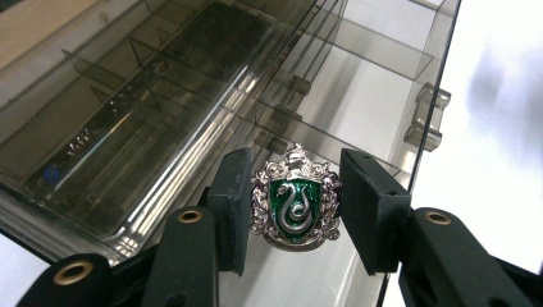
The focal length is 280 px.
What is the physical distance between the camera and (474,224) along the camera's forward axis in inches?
7.78

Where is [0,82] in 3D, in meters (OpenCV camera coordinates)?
(-0.145, -0.038, 0.148)

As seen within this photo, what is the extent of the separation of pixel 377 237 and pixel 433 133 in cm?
6.6

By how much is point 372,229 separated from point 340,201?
0.78 inches

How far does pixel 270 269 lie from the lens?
0.173 m

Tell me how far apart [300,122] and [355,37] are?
119 mm

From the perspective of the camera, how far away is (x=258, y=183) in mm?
91

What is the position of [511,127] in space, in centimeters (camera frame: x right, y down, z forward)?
(20.9, -2.3, 24.0)

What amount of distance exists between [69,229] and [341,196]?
81 mm

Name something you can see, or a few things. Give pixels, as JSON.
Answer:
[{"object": "box", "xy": [194, 96]}]

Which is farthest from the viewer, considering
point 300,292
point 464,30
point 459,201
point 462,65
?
point 464,30

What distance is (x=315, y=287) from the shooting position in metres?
0.170

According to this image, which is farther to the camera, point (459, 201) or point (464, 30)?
point (464, 30)

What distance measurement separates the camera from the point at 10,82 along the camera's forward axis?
0.497 feet

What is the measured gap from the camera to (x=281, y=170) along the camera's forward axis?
0.295ft

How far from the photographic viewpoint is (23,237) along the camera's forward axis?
72 millimetres

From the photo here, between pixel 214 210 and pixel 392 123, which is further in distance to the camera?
pixel 392 123

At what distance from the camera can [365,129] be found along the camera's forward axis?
9.06 inches
